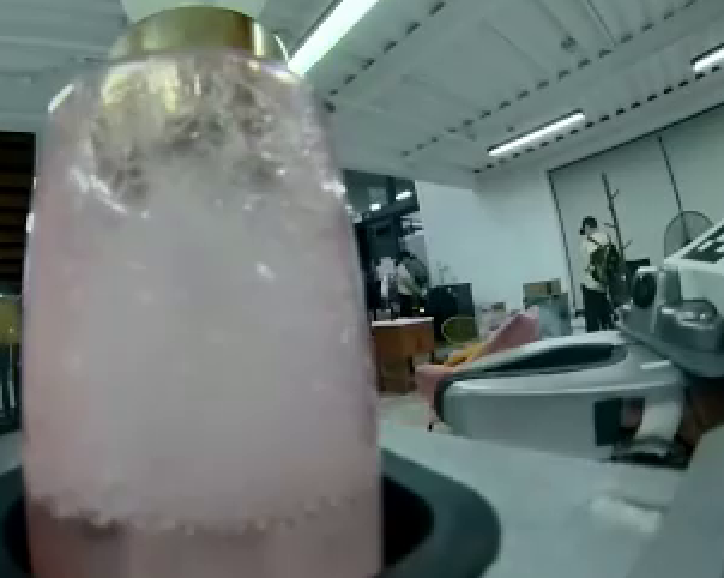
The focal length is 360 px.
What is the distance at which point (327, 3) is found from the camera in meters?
1.885

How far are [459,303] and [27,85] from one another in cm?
609.4

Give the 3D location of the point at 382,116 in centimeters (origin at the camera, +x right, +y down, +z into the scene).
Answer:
(29.0, -172.0, 357.5)

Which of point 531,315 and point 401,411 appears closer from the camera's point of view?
point 531,315

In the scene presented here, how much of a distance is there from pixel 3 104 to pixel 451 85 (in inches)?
156.98

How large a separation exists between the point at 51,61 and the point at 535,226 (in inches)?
238.77

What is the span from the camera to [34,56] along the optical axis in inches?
54.63

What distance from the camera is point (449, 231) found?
615.3cm

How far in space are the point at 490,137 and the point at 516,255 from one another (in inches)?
73.08

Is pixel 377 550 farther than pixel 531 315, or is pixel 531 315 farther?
pixel 531 315

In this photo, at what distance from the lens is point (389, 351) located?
4.274 m

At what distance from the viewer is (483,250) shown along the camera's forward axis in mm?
5937

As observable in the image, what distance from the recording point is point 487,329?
579.1 cm

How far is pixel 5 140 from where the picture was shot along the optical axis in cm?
192.8

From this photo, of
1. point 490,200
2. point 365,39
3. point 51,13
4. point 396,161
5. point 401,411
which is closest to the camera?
point 51,13

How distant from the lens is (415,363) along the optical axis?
428.6cm

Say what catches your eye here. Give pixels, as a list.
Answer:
- pink pump bottle [200, 406]

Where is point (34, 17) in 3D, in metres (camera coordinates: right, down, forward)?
(-1.745, -1.585, 1.124)
